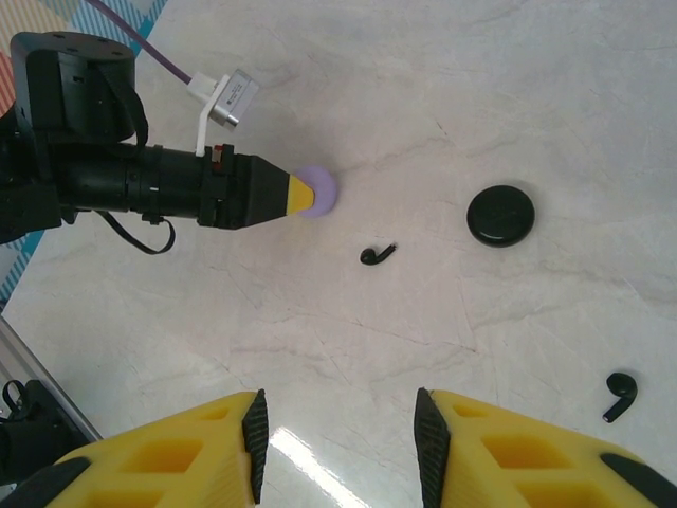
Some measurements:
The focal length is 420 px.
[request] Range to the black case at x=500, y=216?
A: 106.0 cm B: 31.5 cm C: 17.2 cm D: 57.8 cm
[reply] B
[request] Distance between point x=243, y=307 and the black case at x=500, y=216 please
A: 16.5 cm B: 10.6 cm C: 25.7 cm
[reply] C
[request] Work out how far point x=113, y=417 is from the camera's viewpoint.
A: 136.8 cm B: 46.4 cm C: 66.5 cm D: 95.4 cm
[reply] B
